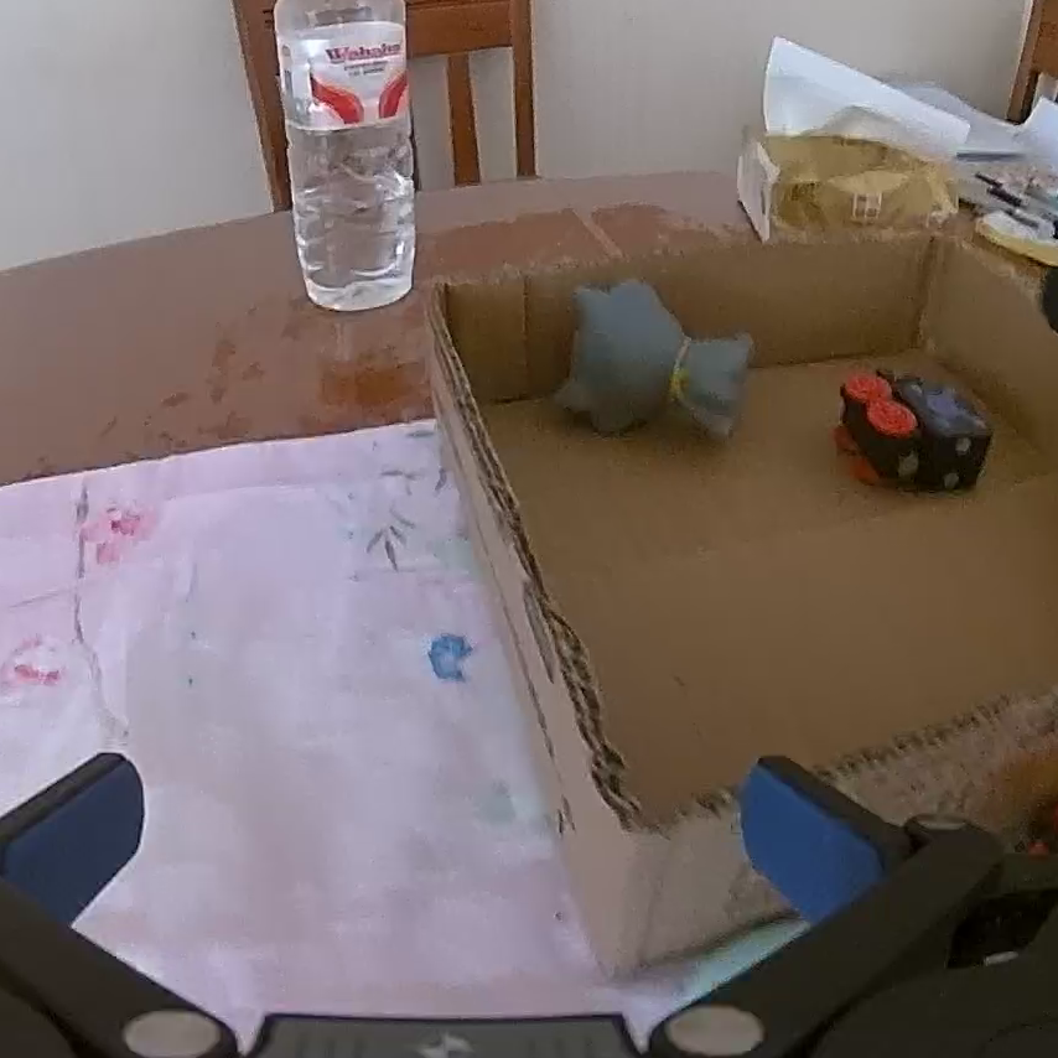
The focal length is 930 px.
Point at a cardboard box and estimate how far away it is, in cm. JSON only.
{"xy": [1021, 638], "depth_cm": 26.4}
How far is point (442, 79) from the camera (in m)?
1.120
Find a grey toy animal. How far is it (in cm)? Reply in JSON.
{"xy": [636, 358], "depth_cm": 33.9}
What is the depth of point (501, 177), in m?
1.202
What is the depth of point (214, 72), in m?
1.095
